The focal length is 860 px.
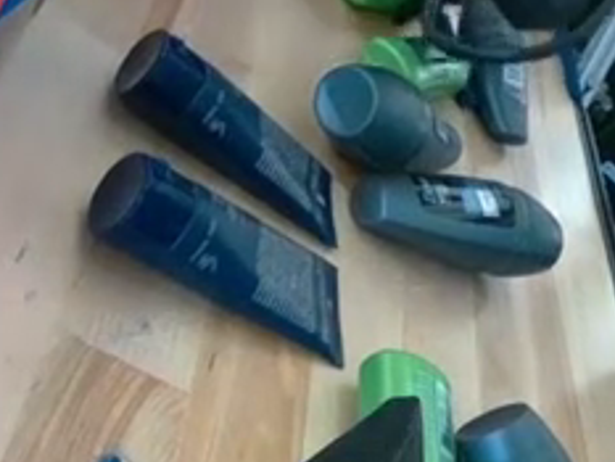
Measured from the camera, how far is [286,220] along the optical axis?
1.028 ft

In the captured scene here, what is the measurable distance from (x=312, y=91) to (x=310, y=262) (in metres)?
0.10

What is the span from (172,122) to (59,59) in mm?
40

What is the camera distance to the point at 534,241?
374mm

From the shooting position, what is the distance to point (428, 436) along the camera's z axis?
0.918 feet

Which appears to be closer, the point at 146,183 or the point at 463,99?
the point at 146,183

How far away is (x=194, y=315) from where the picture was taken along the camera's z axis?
25.3 centimetres

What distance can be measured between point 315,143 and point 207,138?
75mm

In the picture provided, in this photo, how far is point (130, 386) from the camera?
0.22 metres

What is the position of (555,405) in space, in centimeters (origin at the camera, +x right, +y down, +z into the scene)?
(11.0, 7.8, 36.5)

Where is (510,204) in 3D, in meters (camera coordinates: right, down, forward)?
(0.090, -0.012, 0.372)

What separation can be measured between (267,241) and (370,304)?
0.193 ft

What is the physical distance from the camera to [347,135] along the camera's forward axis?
35.3cm

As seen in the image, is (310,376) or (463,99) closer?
(310,376)

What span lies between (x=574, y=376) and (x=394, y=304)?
117 millimetres

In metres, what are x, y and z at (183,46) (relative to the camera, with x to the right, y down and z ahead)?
(-0.038, -0.059, 0.291)

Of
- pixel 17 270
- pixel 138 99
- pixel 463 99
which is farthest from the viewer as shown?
pixel 463 99

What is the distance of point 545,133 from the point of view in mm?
526

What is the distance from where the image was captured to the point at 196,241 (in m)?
0.26

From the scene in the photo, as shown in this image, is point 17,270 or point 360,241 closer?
point 17,270

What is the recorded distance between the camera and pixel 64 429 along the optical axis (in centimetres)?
20.7

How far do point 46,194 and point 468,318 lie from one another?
186 mm

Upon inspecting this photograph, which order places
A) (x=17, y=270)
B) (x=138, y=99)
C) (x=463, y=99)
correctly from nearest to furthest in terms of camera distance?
(x=17, y=270)
(x=138, y=99)
(x=463, y=99)
